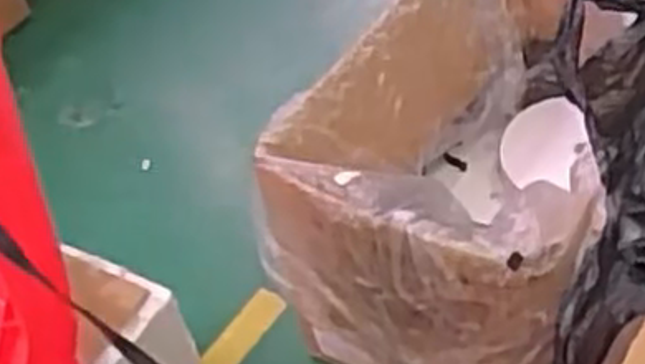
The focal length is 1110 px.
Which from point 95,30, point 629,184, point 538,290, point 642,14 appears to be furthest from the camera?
point 95,30

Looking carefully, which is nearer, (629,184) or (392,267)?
(629,184)

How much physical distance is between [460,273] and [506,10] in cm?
47.6

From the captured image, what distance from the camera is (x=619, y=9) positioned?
2.964ft

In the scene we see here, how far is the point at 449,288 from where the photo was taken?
102.8 centimetres

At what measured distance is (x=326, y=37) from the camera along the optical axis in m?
1.972

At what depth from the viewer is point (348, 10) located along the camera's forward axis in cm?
197.6

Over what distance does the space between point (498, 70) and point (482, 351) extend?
426 mm

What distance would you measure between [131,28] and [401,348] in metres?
1.112

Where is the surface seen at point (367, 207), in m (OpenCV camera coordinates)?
(0.043, 0.024, 1.053)

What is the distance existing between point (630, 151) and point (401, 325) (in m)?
0.357

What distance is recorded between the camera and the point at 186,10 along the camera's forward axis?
6.718ft

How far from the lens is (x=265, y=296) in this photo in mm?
1430

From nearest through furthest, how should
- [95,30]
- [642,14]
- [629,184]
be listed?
[629,184]
[642,14]
[95,30]

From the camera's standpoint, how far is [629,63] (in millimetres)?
893

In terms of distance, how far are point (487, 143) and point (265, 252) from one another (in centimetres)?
35.0

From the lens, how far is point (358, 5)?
1977 millimetres

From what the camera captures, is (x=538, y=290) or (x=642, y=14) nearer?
(x=642, y=14)

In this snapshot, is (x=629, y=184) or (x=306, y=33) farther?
(x=306, y=33)

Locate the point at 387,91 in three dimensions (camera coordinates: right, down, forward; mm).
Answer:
(71, -97, 1201)

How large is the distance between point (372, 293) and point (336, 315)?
0.310 feet

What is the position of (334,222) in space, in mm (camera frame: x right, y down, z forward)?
(13, 38, 1076)

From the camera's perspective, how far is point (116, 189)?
64.71 inches
